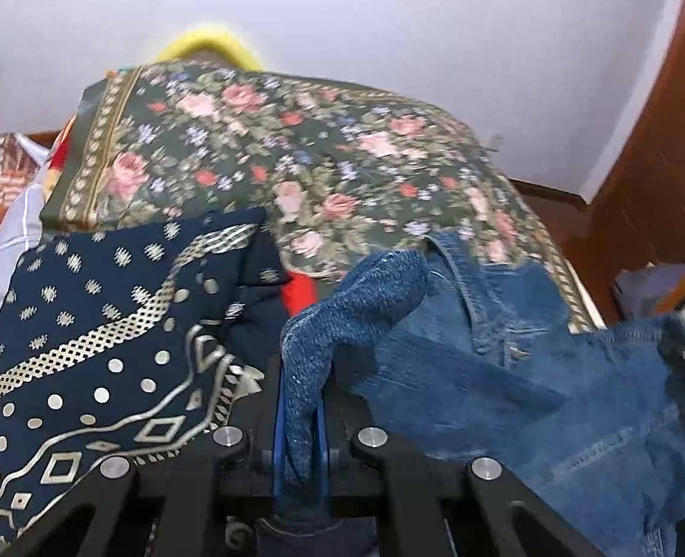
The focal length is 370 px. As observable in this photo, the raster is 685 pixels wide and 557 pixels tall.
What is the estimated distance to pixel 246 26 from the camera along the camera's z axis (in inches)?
38.28

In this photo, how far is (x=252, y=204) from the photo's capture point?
399 millimetres

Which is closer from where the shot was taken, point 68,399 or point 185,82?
point 68,399

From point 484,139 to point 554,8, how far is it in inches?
28.88

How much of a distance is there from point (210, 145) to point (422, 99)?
1188 mm

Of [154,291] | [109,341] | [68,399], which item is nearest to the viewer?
[68,399]

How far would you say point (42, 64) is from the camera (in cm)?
79.9

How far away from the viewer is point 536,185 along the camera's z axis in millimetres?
1819

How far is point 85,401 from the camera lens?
5.37 inches

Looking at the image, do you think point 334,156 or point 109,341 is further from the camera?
point 334,156

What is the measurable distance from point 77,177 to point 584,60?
6.427 feet

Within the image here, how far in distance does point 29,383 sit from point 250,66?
1.219m

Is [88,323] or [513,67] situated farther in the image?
[513,67]

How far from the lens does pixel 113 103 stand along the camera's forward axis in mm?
348

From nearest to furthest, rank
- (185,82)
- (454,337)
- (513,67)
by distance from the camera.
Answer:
(454,337) < (185,82) < (513,67)

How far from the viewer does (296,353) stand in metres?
0.100

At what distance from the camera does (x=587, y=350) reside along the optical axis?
0.268 meters

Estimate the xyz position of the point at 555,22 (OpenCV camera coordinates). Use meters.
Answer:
(0.950, -1.071, 1.088)

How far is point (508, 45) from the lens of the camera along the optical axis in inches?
46.02

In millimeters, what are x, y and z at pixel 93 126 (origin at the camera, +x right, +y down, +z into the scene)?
(-288, -181, 332)

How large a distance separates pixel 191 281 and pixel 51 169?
12.70 inches

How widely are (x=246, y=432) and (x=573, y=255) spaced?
1897 millimetres

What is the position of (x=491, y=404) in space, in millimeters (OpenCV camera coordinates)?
(87, 71, 190)
